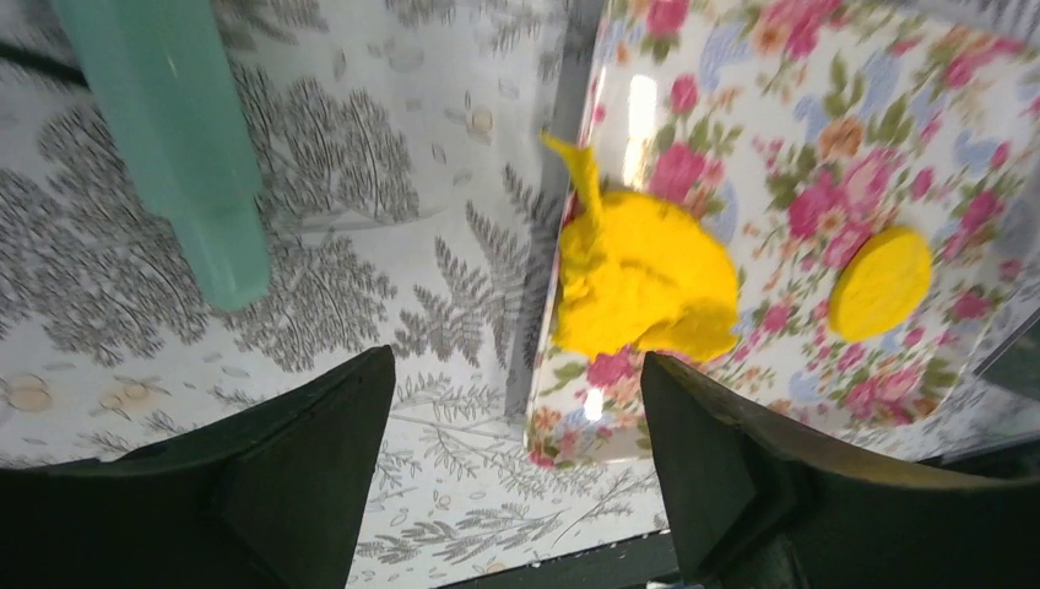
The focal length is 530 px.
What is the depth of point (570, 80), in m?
0.189
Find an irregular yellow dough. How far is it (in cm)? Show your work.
Position in the image: (882, 285)
Endpoints: (842, 337), (920, 236)
Size in pixels = √((920 - 842)² + (337 - 236)²) = 128 px
True size ≈ 6.4 cm
Distance from the camera = focal length · true size / size in pixels = 530 · 6.4 / 128 = 26.5 cm
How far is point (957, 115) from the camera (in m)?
0.254
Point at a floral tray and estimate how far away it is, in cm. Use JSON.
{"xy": [824, 119], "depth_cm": 22.9}
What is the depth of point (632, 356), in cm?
25.3
